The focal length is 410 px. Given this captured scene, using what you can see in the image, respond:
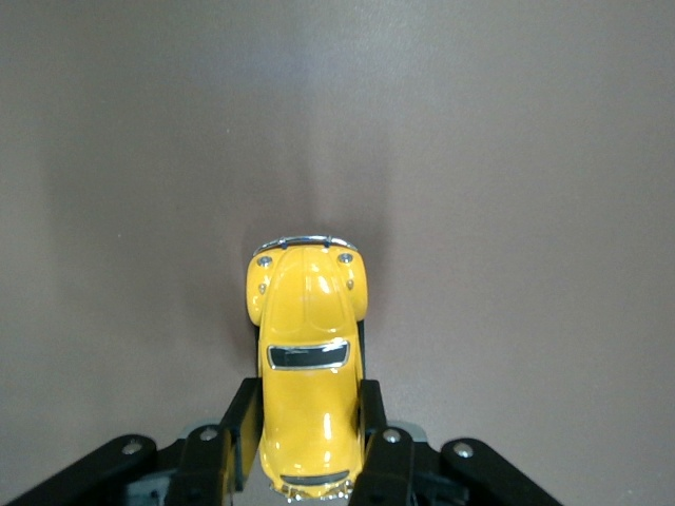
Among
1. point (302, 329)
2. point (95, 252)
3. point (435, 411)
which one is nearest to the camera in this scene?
point (302, 329)

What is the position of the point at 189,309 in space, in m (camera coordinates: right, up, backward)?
(-0.062, -0.023, -0.169)

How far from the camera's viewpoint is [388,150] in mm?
168

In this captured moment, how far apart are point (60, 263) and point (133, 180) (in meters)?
0.044

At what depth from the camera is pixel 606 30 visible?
0.170 metres

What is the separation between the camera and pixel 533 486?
95 mm

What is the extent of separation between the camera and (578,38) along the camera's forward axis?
169mm

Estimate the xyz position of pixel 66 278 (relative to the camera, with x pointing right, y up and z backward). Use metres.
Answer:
(-0.110, -0.010, -0.163)

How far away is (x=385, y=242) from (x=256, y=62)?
0.088 m

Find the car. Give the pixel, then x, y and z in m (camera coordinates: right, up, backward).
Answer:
(306, 364), at (-0.012, -0.037, -0.139)

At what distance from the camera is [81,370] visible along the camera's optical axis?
168 millimetres

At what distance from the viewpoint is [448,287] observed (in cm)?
17.8

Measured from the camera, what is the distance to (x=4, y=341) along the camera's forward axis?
6.44 inches

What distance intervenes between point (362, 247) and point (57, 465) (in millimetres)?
159

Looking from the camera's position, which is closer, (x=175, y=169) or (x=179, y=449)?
(x=179, y=449)

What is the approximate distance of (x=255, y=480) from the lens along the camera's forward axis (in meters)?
0.180

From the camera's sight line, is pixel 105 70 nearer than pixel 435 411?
Yes

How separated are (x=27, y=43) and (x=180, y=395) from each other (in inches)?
5.86
